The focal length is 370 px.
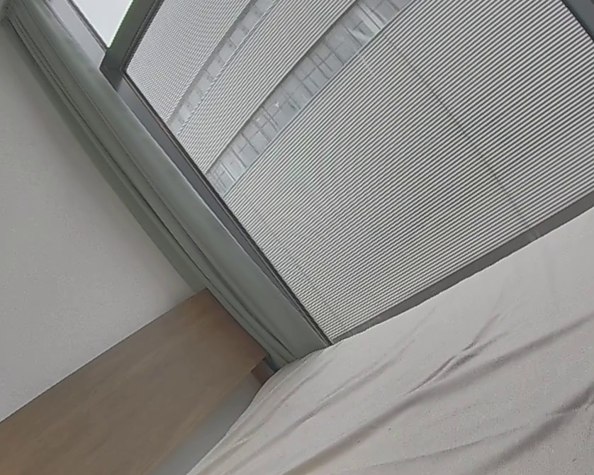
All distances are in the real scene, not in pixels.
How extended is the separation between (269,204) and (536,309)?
3.439 ft

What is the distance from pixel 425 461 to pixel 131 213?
4.983 feet

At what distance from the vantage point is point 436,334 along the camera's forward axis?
783mm

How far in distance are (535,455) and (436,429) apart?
7.13 inches

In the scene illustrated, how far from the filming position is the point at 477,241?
3.544ft

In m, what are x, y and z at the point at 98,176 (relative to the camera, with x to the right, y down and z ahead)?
(-0.892, -0.298, 1.560)

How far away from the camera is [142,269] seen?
56.82 inches

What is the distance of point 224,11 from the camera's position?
1.295 meters

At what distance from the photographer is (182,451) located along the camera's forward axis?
41.00 inches

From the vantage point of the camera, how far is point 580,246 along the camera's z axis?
648 mm

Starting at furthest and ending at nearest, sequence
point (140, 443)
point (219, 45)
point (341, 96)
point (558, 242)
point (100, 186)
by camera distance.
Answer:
point (100, 186) > point (219, 45) > point (341, 96) > point (140, 443) > point (558, 242)

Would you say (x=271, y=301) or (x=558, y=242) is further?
(x=271, y=301)

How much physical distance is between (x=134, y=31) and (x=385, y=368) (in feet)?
5.530

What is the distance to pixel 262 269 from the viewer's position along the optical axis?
142.5 cm

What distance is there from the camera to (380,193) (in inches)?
47.27

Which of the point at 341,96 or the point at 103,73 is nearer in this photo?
the point at 341,96

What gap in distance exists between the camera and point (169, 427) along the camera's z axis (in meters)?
1.059

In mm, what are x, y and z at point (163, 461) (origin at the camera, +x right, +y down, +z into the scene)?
(-427, 689, 977)

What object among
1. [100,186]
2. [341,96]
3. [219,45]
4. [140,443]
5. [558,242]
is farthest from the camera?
[100,186]

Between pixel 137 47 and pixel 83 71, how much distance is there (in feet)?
0.862

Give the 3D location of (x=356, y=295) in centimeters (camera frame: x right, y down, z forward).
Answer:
(22.0, 21.1, 133.9)

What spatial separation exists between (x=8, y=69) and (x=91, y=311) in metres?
1.406

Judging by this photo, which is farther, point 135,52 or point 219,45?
point 135,52
